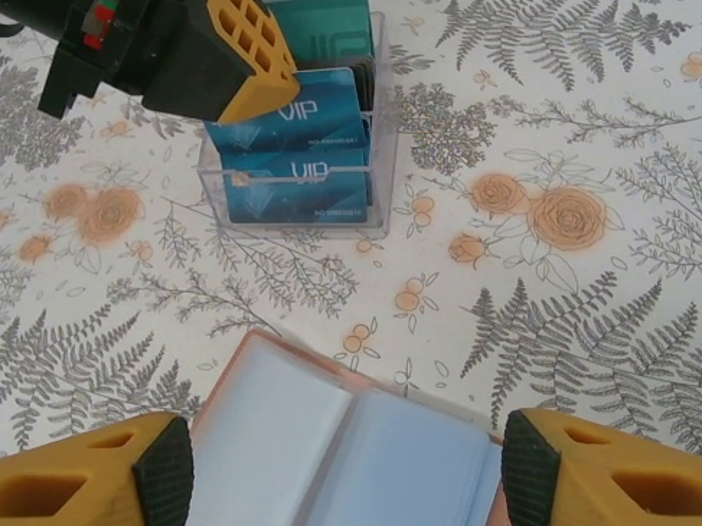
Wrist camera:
more remote of point (160, 525) and the blue VIP card at pixel (307, 104) ... the blue VIP card at pixel (307, 104)
farther from lens, point (372, 61) or point (54, 177) ... point (54, 177)
